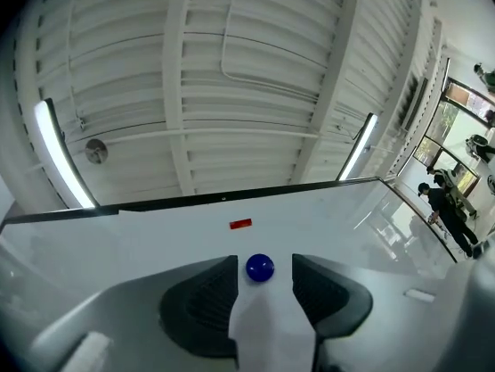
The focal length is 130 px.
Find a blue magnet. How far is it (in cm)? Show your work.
Position in the image: (259, 268)
Edge pixels: (249, 278), (270, 257)
Size in the image = √((270 - 249)² + (278 - 257)²) = 30 px
Physical size ≈ 2.7 cm
Depth = focal length × physical size / size in the image = 130 × 2.7 / 30 = 11.7 cm
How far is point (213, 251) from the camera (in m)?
0.132
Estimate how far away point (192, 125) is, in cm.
107.8
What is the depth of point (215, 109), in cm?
106.4
